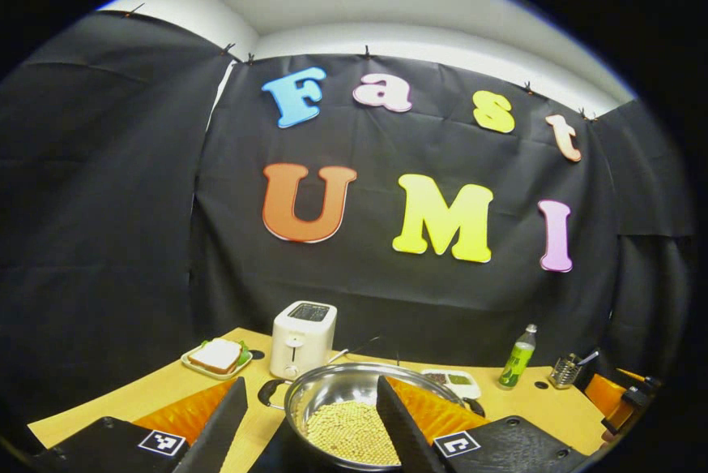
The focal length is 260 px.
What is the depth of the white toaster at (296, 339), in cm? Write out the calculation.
Physical size ~ 12.8 cm
Edge pixels: (272, 336), (331, 344)
Size in pixels = sqrt((331 - 272)**2 + (344 - 336)**2) = 60 px
Depth = focal length * physical size / size in pixels = 260 * 12.8 / 60 = 55.5 cm
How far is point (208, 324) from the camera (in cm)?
89.6
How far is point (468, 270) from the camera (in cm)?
70.4
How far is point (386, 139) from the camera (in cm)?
74.2
